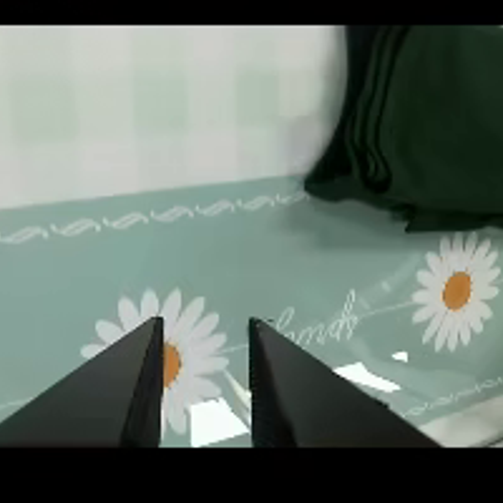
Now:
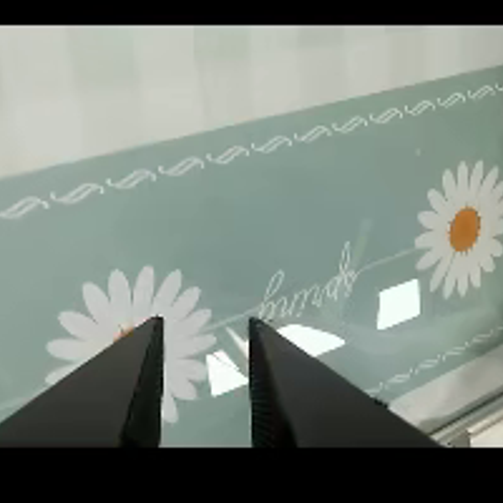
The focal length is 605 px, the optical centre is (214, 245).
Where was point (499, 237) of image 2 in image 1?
[487, 301]
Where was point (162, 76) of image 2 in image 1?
[207, 130]
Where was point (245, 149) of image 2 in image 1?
[270, 200]
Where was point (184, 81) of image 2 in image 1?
[225, 136]
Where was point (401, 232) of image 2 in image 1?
[399, 286]
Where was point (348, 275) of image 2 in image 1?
[350, 319]
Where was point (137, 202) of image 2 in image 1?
[174, 233]
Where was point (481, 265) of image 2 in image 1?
[471, 325]
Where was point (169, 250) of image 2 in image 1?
[197, 278]
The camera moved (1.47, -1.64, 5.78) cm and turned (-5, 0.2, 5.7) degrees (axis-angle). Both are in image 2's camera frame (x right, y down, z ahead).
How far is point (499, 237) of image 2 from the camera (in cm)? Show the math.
In image 1: (487, 301)
Lens distortion: small
Without the rotation = (487, 301) rotated by (5, -0.2, -5.7) degrees = (485, 221)
Parallax in y = 221 - 237 = -16 px
Pixels from centre = 221 - 245 = -24 px
Depth = (focal length * move down - pixels from centre * move ahead) / parallax = (605 * (-1.64) - (-24) * 5.78) / (-16) = (-992.2 - (-138.72)) / (-16) = -853.48 / (-16) = 53.3 cm
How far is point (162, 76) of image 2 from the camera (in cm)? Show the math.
In image 1: (207, 130)
Lens distortion: small
Without the rotation = (207, 130) rotated by (5, -0.2, -5.7) degrees = (190, 76)
Parallax in x = 190 - 162 = 28 px
Pixels from centre = 190 - 214 = -24 px
Depth = (focal length * move right - pixels from centre * move ahead) / parallax = (605 * 1.47 - (-24) * 5.78) / 28 = (889.35 - (-138.72)) / 28 = 1028.07 / 28 = 36.7 cm
